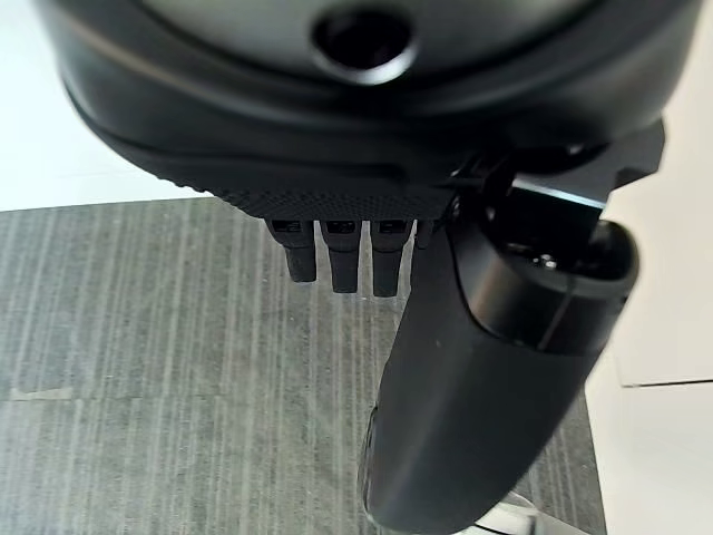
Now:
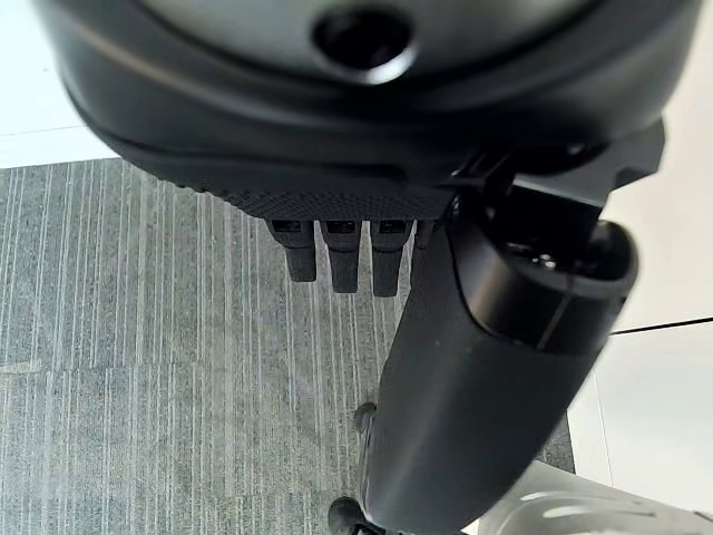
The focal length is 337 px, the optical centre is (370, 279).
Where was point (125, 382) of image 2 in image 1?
[150, 413]
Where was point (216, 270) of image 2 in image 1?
[246, 306]
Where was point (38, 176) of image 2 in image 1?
[88, 214]
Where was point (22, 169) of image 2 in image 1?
[74, 208]
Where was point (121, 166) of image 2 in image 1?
[165, 207]
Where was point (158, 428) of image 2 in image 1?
[178, 461]
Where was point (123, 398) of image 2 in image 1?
[146, 429]
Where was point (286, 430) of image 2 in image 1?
[304, 471]
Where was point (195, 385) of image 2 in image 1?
[217, 419]
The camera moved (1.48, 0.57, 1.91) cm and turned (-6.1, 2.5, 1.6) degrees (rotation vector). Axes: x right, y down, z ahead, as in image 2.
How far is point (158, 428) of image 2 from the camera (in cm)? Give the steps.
Match in image 1: (178, 461)
Lens distortion: small
Without the rotation = (178, 461) rotated by (6.1, -2.5, -1.6) degrees = (173, 426)
Parallax in x = 173 - 158 = 15 px
Pixels from centre = 173 - 370 = -197 px
Depth = (focal length × move right - pixels from centre × move ahead) / parallax = (337 × 1.48 - (-197) × 1.91) / 15 = (498.76 - (-376.27)) / 15 = 875.03 / 15 = 58.3 cm
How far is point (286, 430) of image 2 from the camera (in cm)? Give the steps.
Match in image 1: (304, 471)
Lens distortion: small
Without the rotation = (304, 471) rotated by (6.1, -2.5, -1.6) degrees = (297, 429)
Parallax in x = 297 - 286 = 11 px
Pixels from centre = 297 - 370 = -73 px
Depth = (focal length × move right - pixels from centre × move ahead) / parallax = (337 × 1.48 - (-73) × 1.91) / 11 = (498.76 - (-139.43)) / 11 = 638.19 / 11 = 58.0 cm
